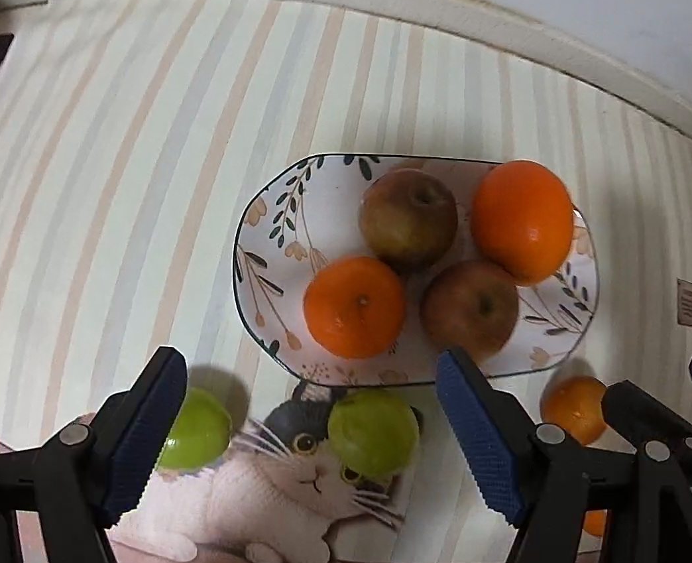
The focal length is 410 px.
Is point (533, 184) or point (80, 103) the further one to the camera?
point (80, 103)

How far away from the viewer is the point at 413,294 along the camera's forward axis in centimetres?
28.1

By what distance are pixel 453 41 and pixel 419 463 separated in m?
0.37

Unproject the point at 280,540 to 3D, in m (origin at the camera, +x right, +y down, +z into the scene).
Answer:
(-0.041, 0.184, 0.243)

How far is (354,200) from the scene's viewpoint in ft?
0.93

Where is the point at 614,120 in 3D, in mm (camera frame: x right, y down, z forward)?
(304, -167, 353)

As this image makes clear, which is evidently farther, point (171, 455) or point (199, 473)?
point (199, 473)

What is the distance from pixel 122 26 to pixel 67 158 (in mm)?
158

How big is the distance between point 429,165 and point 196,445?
9.47 inches

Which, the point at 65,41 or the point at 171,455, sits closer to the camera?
the point at 171,455

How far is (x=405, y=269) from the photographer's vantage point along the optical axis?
0.822ft

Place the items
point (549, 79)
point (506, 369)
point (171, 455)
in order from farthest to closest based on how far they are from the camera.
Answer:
point (549, 79) → point (506, 369) → point (171, 455)

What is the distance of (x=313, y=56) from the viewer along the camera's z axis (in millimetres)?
319

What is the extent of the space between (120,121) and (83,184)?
0.06 meters

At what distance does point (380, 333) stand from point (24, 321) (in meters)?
0.27

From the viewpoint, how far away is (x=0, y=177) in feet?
0.86

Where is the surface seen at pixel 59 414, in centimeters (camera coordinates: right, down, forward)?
(-20.9, 10.7, 23.8)

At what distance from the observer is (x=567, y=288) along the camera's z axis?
0.950 feet

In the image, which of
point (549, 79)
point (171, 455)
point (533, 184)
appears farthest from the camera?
point (549, 79)

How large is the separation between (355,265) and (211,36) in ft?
0.86

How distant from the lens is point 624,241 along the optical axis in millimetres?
323

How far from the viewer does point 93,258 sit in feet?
0.86

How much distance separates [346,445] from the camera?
22.4 centimetres
